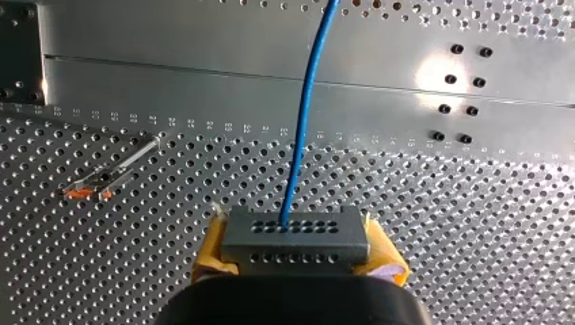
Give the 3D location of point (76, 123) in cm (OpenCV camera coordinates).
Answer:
(-22.6, -5.3, 43.6)

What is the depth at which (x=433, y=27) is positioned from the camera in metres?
0.410

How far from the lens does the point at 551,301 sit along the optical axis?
509 millimetres

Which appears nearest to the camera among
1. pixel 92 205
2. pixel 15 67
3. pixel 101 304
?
pixel 15 67

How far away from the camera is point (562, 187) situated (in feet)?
1.520

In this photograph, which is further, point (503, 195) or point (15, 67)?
point (503, 195)

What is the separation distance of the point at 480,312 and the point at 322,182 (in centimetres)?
26.6

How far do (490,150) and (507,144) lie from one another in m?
0.020

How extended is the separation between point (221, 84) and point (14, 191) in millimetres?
265

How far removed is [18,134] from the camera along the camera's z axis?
43.9cm

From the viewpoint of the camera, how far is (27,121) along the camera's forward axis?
435 millimetres

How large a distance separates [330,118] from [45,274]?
0.385 metres

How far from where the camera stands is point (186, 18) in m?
0.405

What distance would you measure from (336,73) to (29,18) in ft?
1.012

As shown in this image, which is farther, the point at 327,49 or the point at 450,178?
the point at 450,178

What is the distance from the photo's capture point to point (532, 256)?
490mm

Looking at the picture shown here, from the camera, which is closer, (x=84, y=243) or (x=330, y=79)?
(x=330, y=79)

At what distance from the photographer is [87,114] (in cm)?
43.3

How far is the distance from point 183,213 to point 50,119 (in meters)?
0.170

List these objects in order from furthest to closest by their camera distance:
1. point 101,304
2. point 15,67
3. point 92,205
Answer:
point 101,304, point 92,205, point 15,67

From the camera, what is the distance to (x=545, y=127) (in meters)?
0.442

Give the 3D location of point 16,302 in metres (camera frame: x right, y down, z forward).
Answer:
(-0.335, 0.158, 0.502)

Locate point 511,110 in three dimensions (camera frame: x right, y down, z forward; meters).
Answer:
(0.237, -0.068, 0.436)
